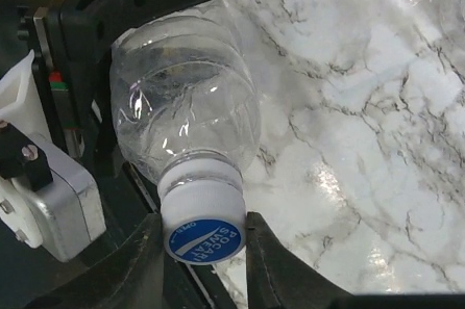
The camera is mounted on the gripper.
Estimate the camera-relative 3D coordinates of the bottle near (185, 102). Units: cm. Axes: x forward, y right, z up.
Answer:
(16.9, -1.6, 2.7)
